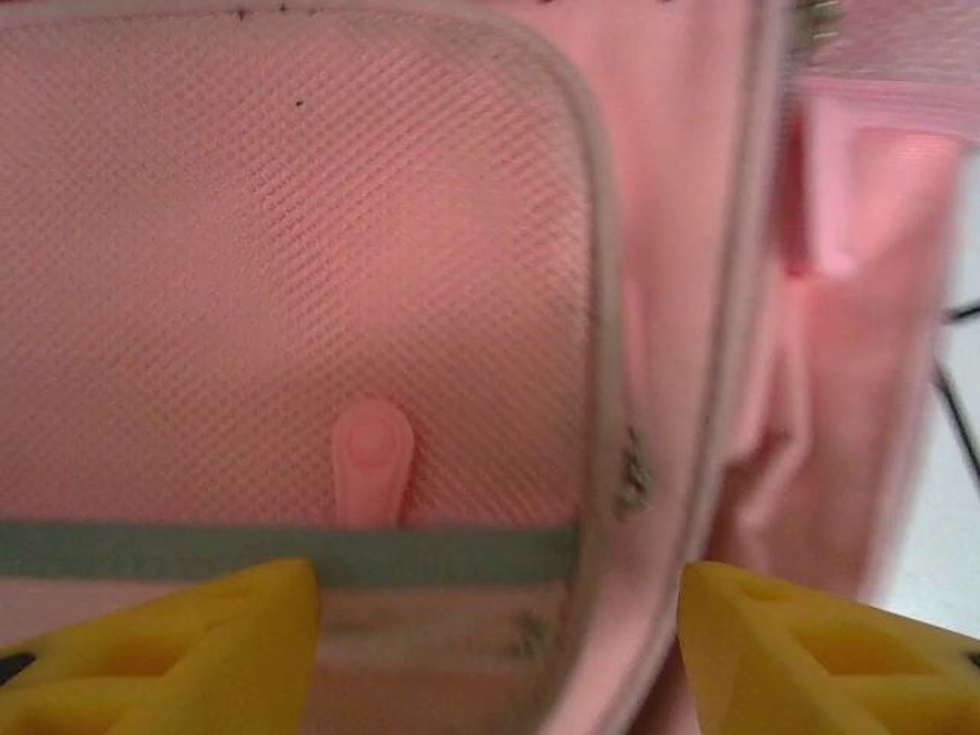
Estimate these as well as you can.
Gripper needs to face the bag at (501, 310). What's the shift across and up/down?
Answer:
Right 0.1 cm and up 3.7 cm.
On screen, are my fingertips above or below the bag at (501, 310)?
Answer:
Below.
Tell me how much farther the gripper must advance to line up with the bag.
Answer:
About 2.5 cm.
